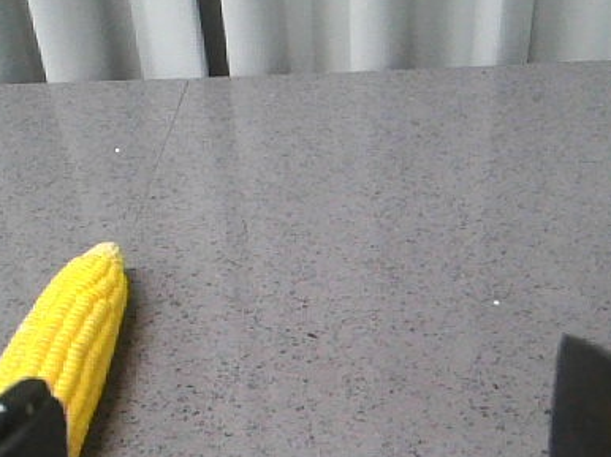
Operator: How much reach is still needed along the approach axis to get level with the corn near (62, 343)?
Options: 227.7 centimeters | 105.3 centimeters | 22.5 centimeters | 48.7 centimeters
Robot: 22.5 centimeters
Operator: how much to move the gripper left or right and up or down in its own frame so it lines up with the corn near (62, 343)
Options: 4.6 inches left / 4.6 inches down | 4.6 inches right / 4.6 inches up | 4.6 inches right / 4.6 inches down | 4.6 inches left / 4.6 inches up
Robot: 4.6 inches left / 4.6 inches down
